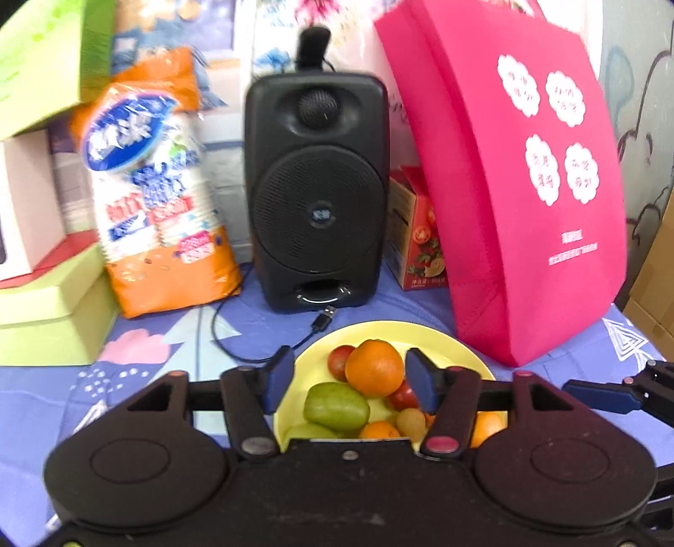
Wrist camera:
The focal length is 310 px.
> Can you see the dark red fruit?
yep
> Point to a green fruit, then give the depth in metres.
(335, 406), 0.20 m
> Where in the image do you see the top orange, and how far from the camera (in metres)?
(374, 368), 0.21 m
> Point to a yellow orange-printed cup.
not in the image
